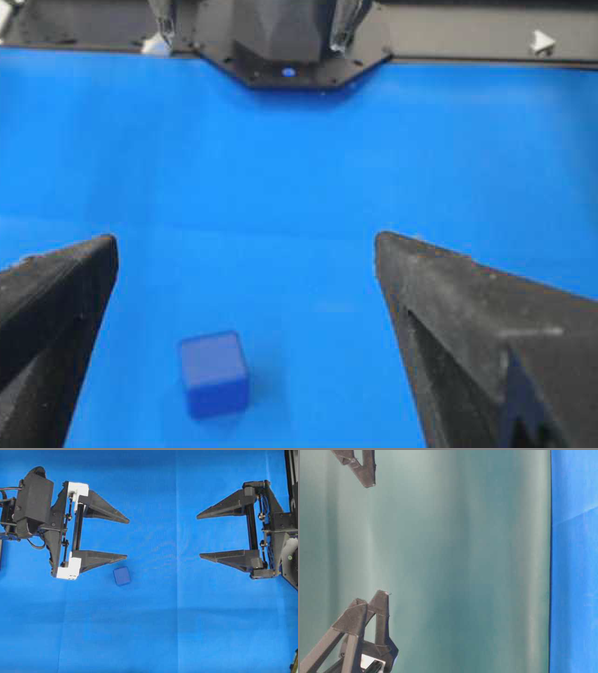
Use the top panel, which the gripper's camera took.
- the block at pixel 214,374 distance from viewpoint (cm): 45.6
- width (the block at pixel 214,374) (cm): 4.0
